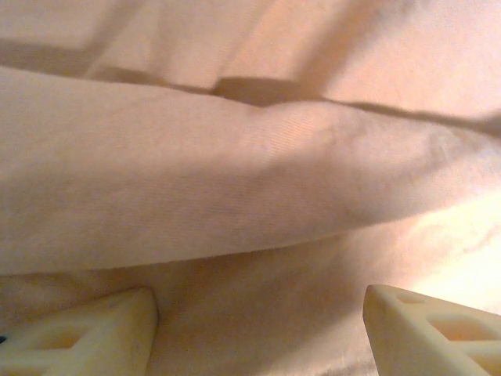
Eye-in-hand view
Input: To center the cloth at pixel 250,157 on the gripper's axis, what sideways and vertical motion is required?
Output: left by 2 mm, then up by 43 mm
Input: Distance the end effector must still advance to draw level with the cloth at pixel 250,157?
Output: 10 mm
